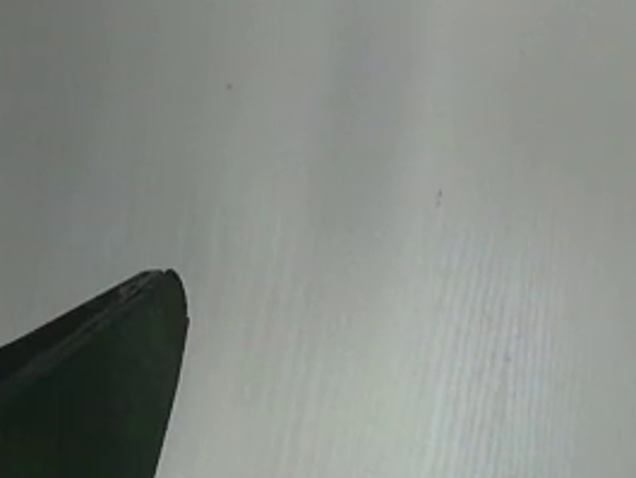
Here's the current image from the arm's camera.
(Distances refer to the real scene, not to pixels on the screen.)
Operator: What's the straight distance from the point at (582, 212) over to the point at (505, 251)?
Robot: I'd say 0.035 metres.
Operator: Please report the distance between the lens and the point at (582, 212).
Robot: Roughly 0.355 metres.
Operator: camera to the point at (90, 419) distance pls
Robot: It's about 0.118 metres away.
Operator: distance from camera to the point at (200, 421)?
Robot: Around 0.333 metres.
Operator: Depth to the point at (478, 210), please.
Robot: Maybe 0.348 metres.
